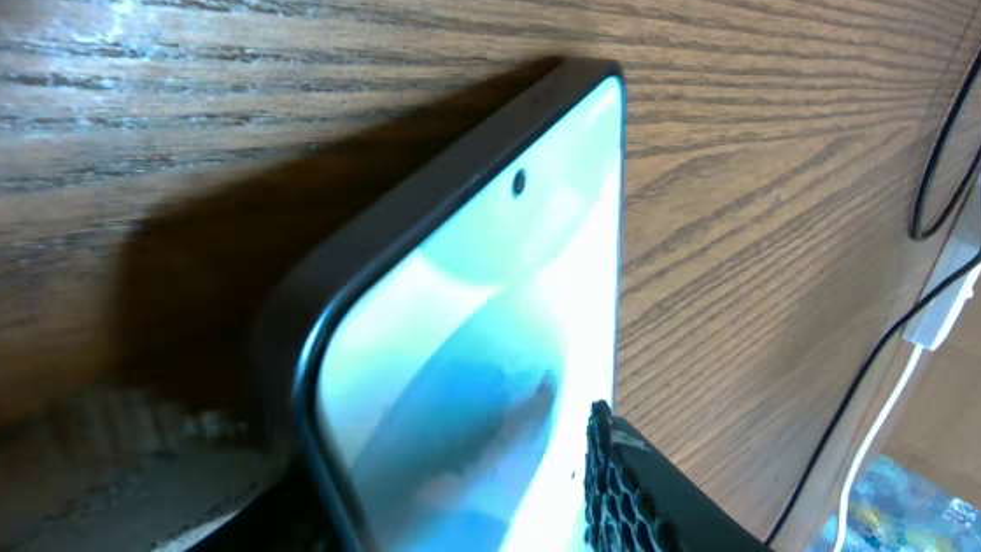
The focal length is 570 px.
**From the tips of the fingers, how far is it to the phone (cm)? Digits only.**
3.3

